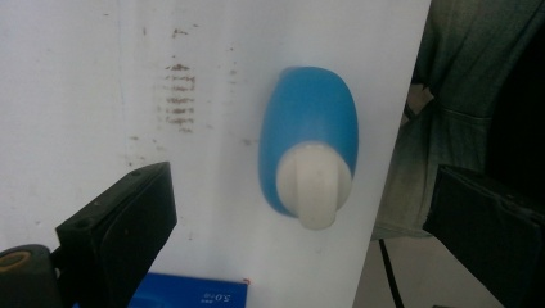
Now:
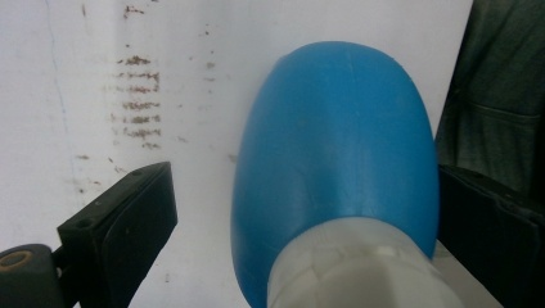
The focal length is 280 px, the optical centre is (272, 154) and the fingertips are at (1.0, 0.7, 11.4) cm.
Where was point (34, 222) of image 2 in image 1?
[91, 187]
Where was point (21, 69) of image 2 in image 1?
[95, 72]
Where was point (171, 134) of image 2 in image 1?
[201, 122]
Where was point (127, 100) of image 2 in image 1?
[170, 96]
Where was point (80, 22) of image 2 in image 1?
[141, 39]
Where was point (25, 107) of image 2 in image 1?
[95, 99]
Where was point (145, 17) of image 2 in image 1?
[188, 36]
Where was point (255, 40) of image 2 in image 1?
[266, 55]
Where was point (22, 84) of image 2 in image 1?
[95, 82]
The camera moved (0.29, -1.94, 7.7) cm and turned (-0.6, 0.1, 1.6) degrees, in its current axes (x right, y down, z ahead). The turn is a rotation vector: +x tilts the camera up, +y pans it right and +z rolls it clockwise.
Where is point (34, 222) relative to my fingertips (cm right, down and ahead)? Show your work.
Same point in image 1: (91, 187)
Lens distortion: small
Without the rotation = (91, 187) rotated by (0.6, -0.1, -1.6) degrees = (91, 189)
Parallax in x = 91 - 34 = 57 px
Pixels from centre = 91 - 272 = -181 px
Depth = (focal length * move right - pixels from centre * move ahead) / parallax = (280 * 0.29 - (-181) * 7.7) / 57 = (81.2 - (-1393.7)) / 57 = 1474.9 / 57 = 25.9 cm
Right of the camera ~ -22.4 cm
Down from the camera ~ 6.4 cm
Offset = (right, down, depth) - fingertips = (-22.4, 6.4, 25.9) - (1.0, 0.7, 11.4) = (-23.4, 5.7, 14.5) cm
Between the fingers? no
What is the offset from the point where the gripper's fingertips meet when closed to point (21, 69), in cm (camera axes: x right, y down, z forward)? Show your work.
Same point in image 1: (95, 72)
Lens distortion: small
Without the rotation = (95, 72) rotated by (0.6, -0.1, -1.6) degrees = (92, 74)
Parallax in x = 92 - 21 = 71 px
Pixels from centre = 92 - 272 = -180 px
Depth = (focal length * move right - pixels from centre * move ahead) / parallax = (280 * 0.29 - (-180) * 7.7) / 71 = (81.2 - (-1386)) / 71 = 1467.2 / 71 = 20.7 cm
Right of the camera ~ -18.8 cm
Down from the camera ~ -6.3 cm
Offset = (right, down, depth) - fingertips = (-18.8, -6.3, 20.7) - (1.0, 0.7, 11.4) = (-19.8, -7.0, 9.3) cm
Between the fingers? no
